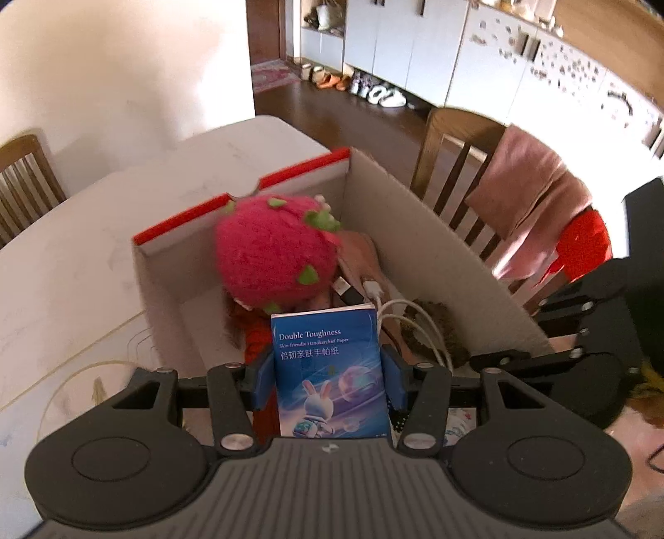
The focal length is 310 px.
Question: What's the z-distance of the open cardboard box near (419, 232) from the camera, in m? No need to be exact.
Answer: 0.25m

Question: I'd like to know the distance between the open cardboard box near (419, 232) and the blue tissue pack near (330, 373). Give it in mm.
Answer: 163mm

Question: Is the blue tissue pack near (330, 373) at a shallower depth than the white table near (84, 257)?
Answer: yes

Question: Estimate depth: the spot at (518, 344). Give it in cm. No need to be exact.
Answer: 20cm

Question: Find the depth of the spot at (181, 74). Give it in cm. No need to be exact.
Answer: 94cm

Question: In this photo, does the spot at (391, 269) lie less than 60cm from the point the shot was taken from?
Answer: yes

